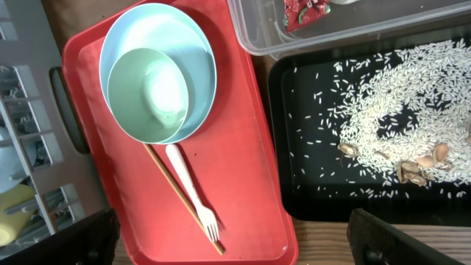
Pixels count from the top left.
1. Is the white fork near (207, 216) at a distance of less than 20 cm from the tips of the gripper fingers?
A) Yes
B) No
B
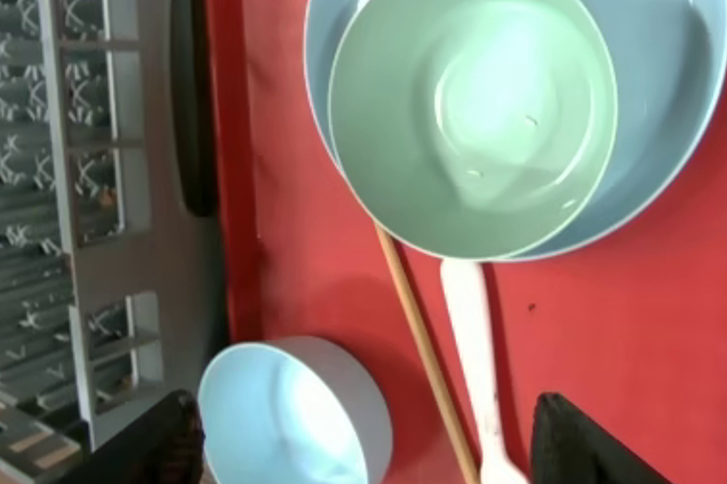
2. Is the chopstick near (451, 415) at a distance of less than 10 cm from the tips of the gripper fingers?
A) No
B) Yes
A
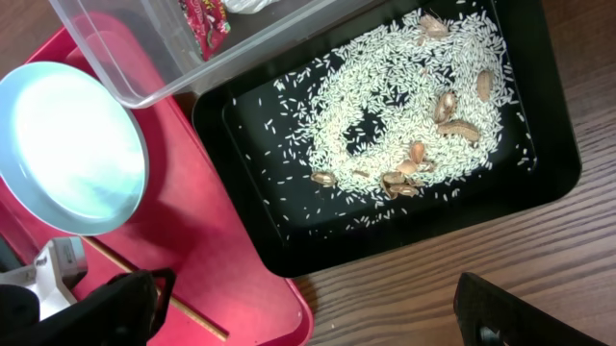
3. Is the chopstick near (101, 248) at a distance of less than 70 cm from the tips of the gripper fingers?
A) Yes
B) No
A
